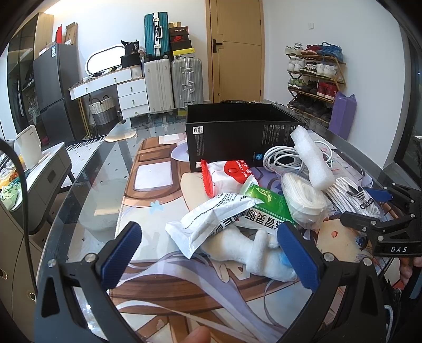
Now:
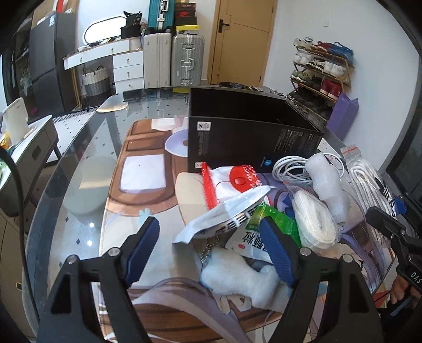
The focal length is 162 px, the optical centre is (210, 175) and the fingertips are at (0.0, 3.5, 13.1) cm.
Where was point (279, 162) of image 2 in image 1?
[268, 152]
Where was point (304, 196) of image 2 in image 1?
[291, 177]
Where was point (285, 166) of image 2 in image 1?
[274, 156]
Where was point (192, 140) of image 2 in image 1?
[191, 144]
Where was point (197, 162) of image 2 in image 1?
[197, 161]
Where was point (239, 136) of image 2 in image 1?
[228, 135]
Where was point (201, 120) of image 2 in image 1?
[195, 125]
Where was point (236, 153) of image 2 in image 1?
[230, 151]
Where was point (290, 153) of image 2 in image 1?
[277, 144]
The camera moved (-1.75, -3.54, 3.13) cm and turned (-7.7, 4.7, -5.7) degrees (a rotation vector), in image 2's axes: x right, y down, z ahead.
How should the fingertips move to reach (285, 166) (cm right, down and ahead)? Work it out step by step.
Match in image 1: (274, 156)
Lens distortion: small
With the camera's turn undone = (274, 156) rotated by (7.7, -4.7, 5.7) degrees = (263, 140)
Shift in y = 140 − 166 = -26 px
Pixels from centre = 140 − 175 = -35 px
Depth = (focal length × move down − pixels from centre × move ahead) ÷ shift = (162 × (-3.54) − (-35) × 3.13) ÷ (-26) = (-573.48 − (-109.55)) ÷ (-26) = -463.93 ÷ (-26) = 17.8 cm
Right of the camera ≈ 8.9 cm
Down from the camera ≈ -1.0 cm
From the fingertips = (right, down, depth) − fingertips = (8.9, -1.0, 17.8) − (0.0, 3.5, 13.1) = (8.9, -4.5, 4.7) cm
If I closed now, would that point be between the fingertips? no
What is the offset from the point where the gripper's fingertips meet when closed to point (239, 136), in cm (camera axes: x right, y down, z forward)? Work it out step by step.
Match in image 1: (228, 135)
Lens distortion: small
With the camera's turn undone = (228, 135) rotated by (7.7, -4.7, 5.7) degrees = (220, 113)
Shift in y = 113 − 136 = -23 px
Pixels from centre = 113 − 175 = -62 px
Depth = (focal length × move down − pixels from centre × move ahead) ÷ shift = (162 × (-3.54) − (-62) × 3.13) ÷ (-23) = (-573.48 − (-194.06)) ÷ (-23) = -379.42 ÷ (-23) = 16.5 cm
Right of the camera ≈ 3.1 cm
Down from the camera ≈ -4.1 cm
From the fingertips = (right, down, depth) − fingertips = (3.1, -4.1, 16.5) − (0.0, 3.5, 13.1) = (3.1, -7.6, 3.4) cm
If I closed now, would that point be between the fingertips? no
